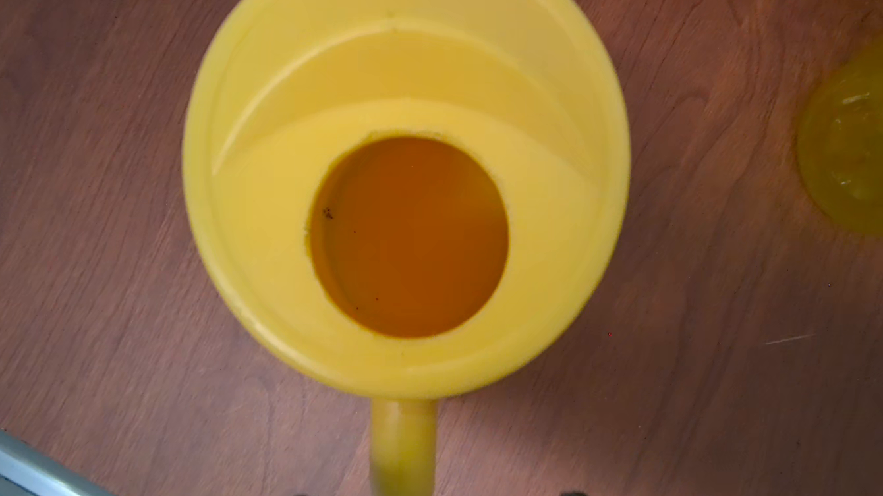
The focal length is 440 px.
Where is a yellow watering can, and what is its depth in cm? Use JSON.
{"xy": [408, 143], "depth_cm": 9.9}
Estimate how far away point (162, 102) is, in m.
0.221
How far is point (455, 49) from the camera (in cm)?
10.0
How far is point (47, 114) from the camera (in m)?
0.220
